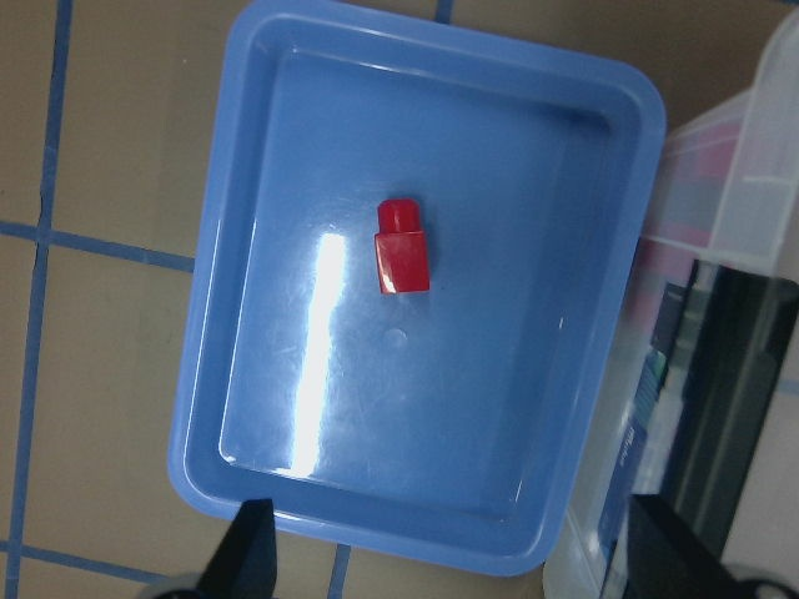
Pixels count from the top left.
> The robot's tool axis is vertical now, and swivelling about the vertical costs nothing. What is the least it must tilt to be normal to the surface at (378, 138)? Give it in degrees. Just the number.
1
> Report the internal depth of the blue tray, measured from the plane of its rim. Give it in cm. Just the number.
3.0
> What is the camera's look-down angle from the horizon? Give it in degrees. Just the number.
80
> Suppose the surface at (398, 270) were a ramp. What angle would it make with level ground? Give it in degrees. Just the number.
9
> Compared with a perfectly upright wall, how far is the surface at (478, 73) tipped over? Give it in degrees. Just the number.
21
